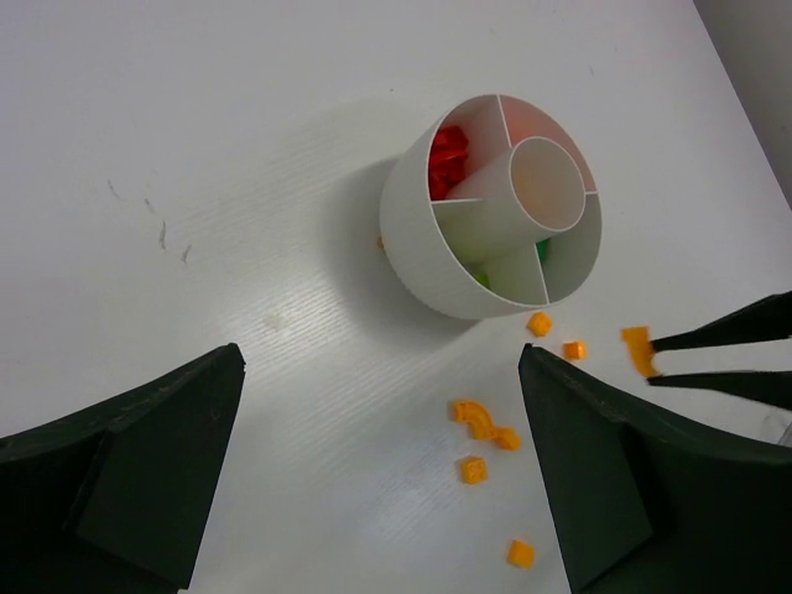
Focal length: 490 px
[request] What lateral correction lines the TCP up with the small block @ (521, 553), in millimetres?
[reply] 100 mm to the right
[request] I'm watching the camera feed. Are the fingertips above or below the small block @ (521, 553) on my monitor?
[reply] above
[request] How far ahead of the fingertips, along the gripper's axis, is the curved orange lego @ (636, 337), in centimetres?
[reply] about 9 cm
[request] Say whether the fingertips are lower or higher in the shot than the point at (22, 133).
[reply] lower
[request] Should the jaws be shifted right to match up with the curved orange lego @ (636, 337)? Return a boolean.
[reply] true
